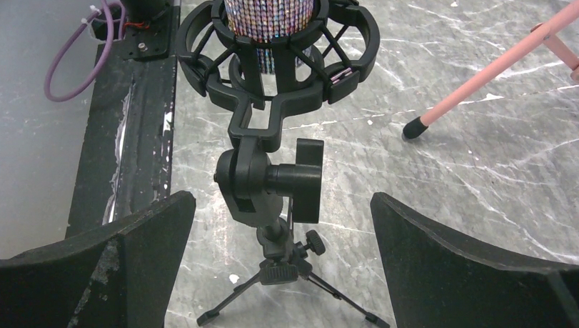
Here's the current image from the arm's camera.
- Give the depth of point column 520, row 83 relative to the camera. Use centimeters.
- around 40.0 cm
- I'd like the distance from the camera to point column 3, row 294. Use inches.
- around 2.1 in
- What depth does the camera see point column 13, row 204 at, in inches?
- around 14.9 in
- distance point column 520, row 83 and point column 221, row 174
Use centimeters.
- around 45.4 cm
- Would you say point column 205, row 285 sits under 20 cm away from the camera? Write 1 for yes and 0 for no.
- 0
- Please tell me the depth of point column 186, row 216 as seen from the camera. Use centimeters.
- around 14.3 cm
